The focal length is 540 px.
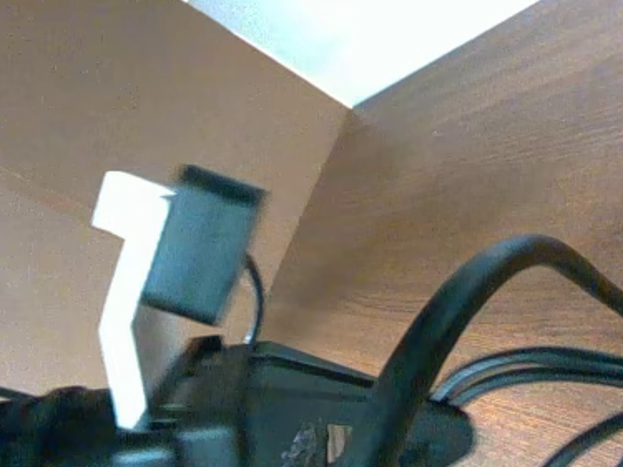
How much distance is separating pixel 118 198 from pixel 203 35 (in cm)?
90.6

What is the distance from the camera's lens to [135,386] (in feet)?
0.527

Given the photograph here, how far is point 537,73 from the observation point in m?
0.576

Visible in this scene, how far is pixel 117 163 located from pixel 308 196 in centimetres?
34.0

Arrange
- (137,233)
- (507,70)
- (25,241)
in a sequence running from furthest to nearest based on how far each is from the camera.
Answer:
1. (25,241)
2. (507,70)
3. (137,233)

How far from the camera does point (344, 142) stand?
1020 millimetres

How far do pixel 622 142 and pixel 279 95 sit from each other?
27.76 inches

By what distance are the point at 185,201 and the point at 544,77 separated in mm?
518

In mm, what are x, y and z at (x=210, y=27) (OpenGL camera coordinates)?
(-180, 370, -992)

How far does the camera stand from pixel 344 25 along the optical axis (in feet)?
2.817

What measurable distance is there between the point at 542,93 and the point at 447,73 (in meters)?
0.244

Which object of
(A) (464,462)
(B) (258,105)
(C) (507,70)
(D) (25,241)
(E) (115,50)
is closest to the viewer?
(A) (464,462)

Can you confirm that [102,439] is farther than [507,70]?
No

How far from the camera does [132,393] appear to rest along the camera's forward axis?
0.161 meters

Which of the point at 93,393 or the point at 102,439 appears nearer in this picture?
the point at 102,439

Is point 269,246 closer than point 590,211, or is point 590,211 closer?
point 590,211

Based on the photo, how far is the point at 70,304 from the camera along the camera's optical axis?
0.876m

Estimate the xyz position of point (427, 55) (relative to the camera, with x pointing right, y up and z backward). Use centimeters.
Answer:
(18.1, 27.5, -83.2)

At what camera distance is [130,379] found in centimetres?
16.1

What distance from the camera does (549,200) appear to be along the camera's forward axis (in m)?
0.468

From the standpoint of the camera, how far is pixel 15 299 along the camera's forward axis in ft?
2.785

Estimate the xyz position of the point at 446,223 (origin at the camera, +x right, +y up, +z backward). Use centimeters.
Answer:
(15.1, 1.1, -59.7)

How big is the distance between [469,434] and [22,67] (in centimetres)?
92.6
